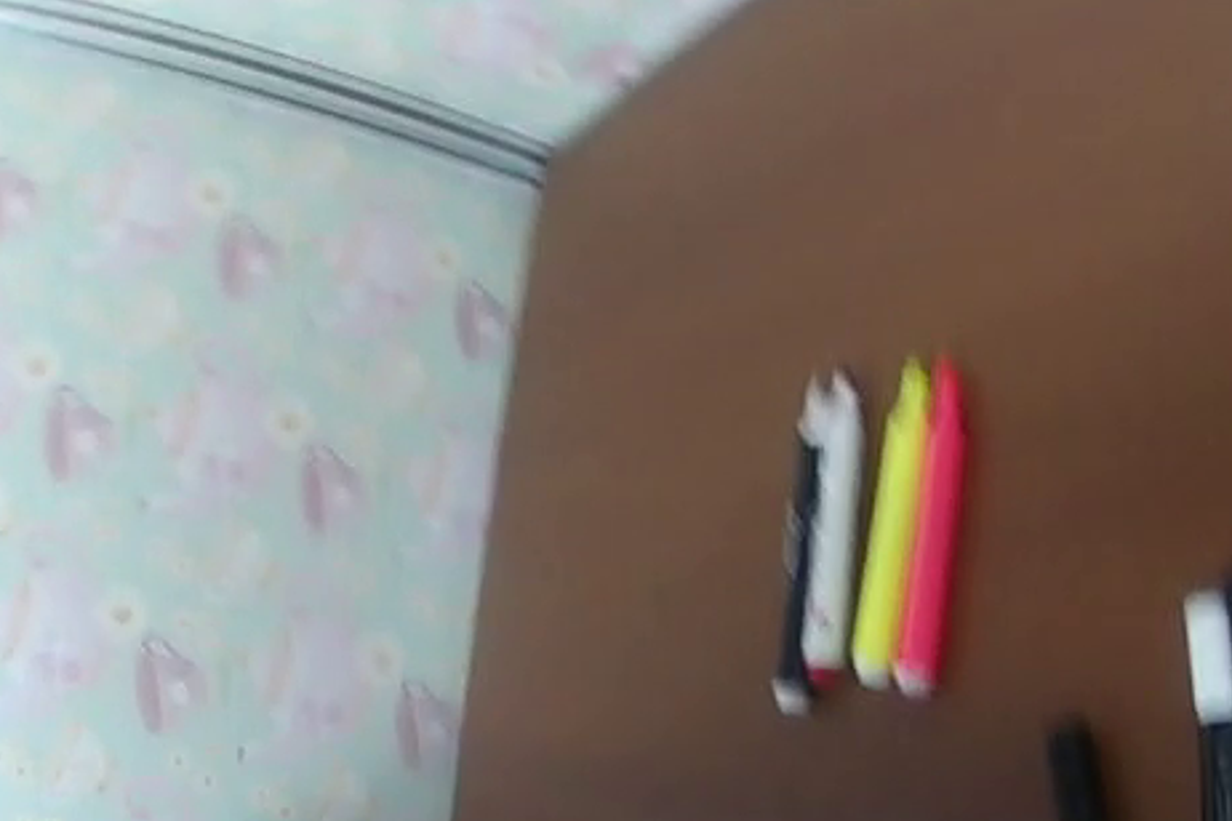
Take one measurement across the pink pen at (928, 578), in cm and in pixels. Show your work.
Actual size ≈ 12.2 cm
Edge pixels: (913, 694), (956, 371)
Size in the image = √((956 - 913)² + (694 - 371)²) = 326 px
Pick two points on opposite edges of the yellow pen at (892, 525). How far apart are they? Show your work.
Actual size ≈ 12.7 cm
Edge pixels: (868, 686), (918, 362)
Size in the image = √((918 - 868)² + (686 - 362)²) = 328 px
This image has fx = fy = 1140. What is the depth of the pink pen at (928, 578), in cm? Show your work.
Depth = focal length · actual size / size in the image = 1140 · 12.2 / 326 = 42.7 cm
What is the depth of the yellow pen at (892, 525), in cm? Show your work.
Depth = focal length · actual size / size in the image = 1140 · 12.7 / 328 = 44.1 cm
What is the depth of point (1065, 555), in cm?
36.3
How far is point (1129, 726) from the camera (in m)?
0.33
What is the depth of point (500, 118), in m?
0.86
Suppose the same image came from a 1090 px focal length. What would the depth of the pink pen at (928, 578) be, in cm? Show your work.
Depth = focal length · actual size / size in the image = 1090 · 12.2 / 326 = 40.8 cm
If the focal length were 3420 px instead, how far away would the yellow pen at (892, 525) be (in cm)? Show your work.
Depth = focal length · actual size / size in the image = 3420 · 12.7 / 328 = 132.4 cm
